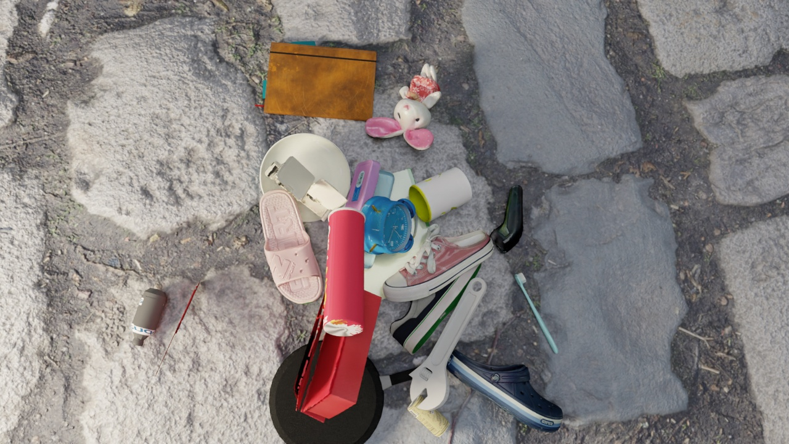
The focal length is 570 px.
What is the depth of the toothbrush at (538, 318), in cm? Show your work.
Edge pixels: (517, 273), (557, 353)
Real size across the view ≈ 18.5 cm
Apparent size = √((557 − 517)² + (353 − 273)²) = 89 px
Depth = focal length × real size / apparent size = 570 × 18.5 / 89 = 118.5 cm
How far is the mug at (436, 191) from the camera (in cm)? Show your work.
Edge pixels: (414, 206), (468, 180)
Real size across the view ≈ 12.4 cm
Apparent size = √((468 − 414)² + (206 − 180)²) = 60 px
Depth = focal length × real size / apparent size = 570 × 12.4 / 60 = 117.8 cm
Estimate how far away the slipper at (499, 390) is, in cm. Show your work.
Edge pixels: (453, 351), (561, 424)
Real size across the view ≈ 25.3 cm
Apparent size = √((561 − 453)² + (424 − 351)²) = 130 px
Depth = focal length × real size / apparent size = 570 × 25.3 / 130 = 110.9 cm
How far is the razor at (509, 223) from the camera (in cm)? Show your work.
Edge pixels: (522, 189), (497, 249)
Real size across the view ≈ 13.6 cm
Apparent size = √((522 − 497)² + (249 − 189)²) = 65 px
Depth = focal length × real size / apparent size = 570 × 13.6 / 65 = 119.3 cm
